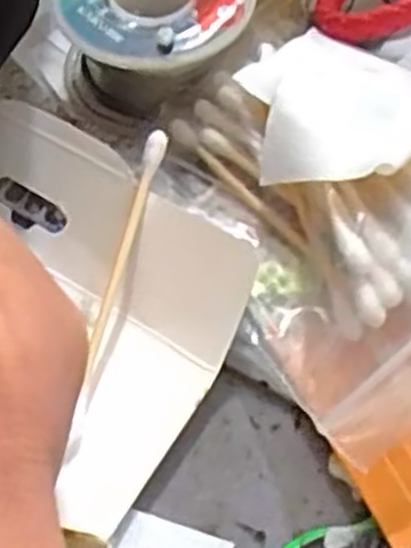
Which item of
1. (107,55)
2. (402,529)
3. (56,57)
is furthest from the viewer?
(56,57)

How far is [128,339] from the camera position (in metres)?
0.185

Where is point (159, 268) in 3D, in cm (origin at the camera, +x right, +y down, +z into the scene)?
(-1.1, -0.1, 18.6)

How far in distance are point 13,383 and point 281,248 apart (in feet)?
0.333

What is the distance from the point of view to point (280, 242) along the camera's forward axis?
0.195 metres

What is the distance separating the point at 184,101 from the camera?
217 mm

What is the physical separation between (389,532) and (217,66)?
12.1 cm

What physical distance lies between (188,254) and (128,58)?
0.056 m

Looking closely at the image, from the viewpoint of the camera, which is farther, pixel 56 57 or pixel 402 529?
pixel 56 57

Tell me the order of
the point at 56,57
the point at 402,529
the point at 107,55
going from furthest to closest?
the point at 56,57, the point at 107,55, the point at 402,529

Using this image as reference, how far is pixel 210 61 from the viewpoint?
21.5 cm

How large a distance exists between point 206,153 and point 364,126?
42 millimetres

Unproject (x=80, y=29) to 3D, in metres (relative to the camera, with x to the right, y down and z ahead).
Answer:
(-0.033, -0.064, 0.208)

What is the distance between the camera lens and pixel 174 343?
0.183 meters

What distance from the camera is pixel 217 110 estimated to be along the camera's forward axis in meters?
0.212

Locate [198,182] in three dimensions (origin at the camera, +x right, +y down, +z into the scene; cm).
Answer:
(-0.2, -2.4, 20.8)

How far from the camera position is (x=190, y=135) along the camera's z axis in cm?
21.2

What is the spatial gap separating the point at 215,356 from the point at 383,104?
7.0 centimetres

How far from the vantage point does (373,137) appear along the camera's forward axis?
0.604ft

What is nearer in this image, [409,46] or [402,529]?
[402,529]

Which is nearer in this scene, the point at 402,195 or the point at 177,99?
the point at 402,195

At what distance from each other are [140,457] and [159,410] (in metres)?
0.011

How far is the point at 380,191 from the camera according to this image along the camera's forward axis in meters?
0.180
